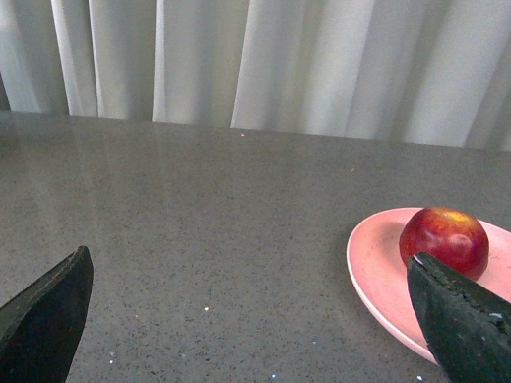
Q: If the apple must end up exactly halfway across the photo, which way does it travel, right or left?
A: left
Q: Turning the image 90 degrees counterclockwise, in which half would the apple land, top or bottom?
A: top
Q: If the image were mistakenly rotated a full 360 degrees, which side of centre would the plate at <377, 269> land on, right or left?
A: right
